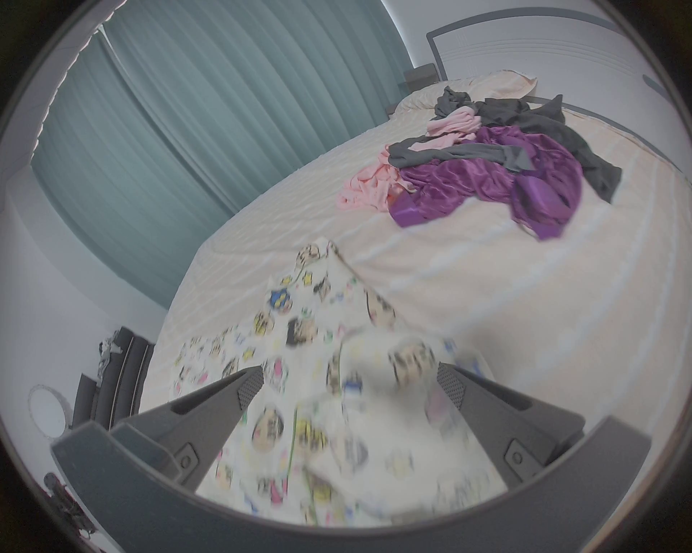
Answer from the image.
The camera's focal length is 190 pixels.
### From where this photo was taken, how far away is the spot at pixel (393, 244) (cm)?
~26.3 cm.

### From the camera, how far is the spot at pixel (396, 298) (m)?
~0.208 m.

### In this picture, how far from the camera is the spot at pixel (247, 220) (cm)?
~78.4 cm.

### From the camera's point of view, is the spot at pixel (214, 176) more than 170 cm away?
No.

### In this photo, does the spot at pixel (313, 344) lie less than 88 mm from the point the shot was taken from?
No.

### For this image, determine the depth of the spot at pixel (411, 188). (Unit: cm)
~28.9 cm.

